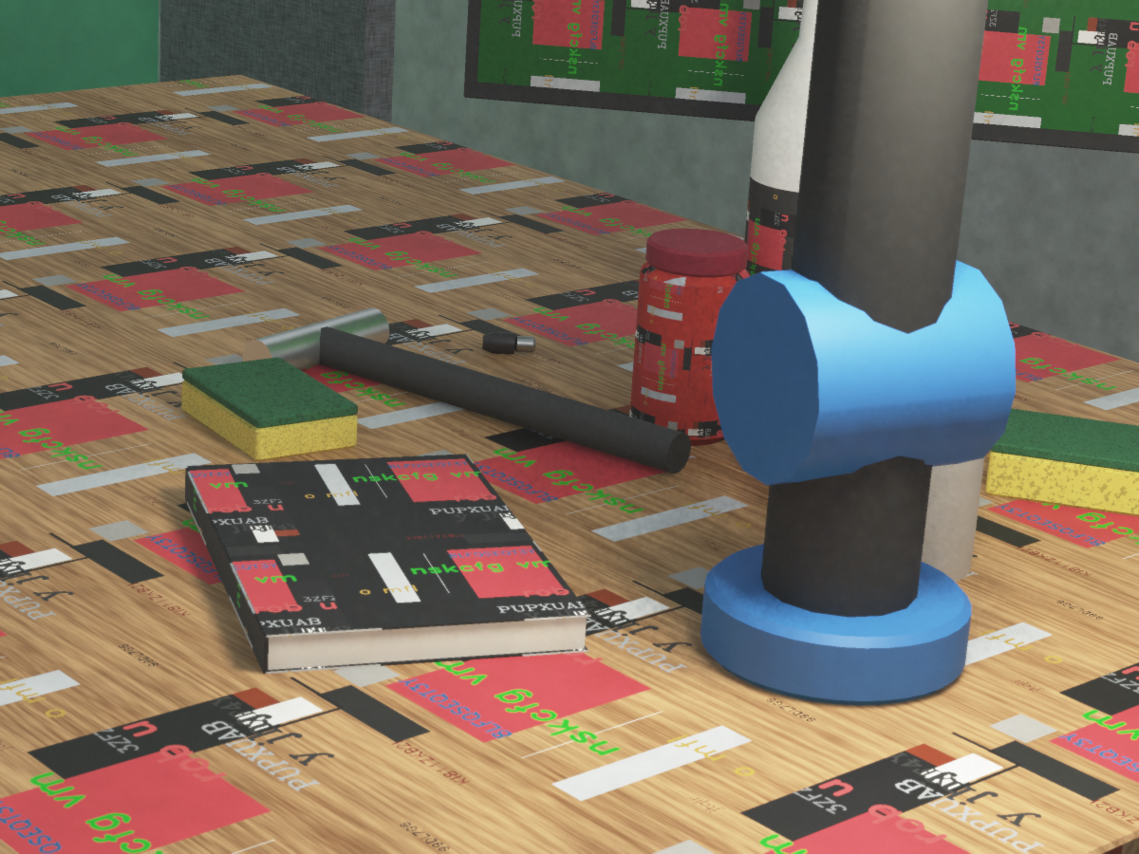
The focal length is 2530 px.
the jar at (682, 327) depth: 1.50 m
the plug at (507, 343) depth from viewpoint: 1.67 m
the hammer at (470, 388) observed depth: 1.55 m
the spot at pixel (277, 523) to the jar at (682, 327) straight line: 0.31 m
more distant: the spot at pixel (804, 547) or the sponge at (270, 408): the sponge at (270, 408)
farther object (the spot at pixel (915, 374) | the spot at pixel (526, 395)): the spot at pixel (526, 395)
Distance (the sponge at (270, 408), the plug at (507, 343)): 0.25 m
